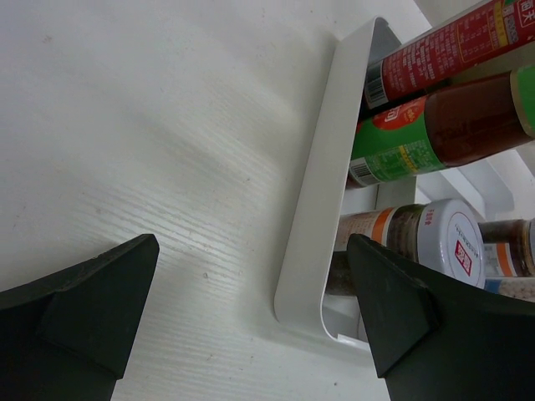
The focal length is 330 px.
The lateral correction needed for the jar at 510,238 is to the right.
Moving straight along its axis, the tool tip reaches the level of the jar at 510,238 after 9.3 centimetres.
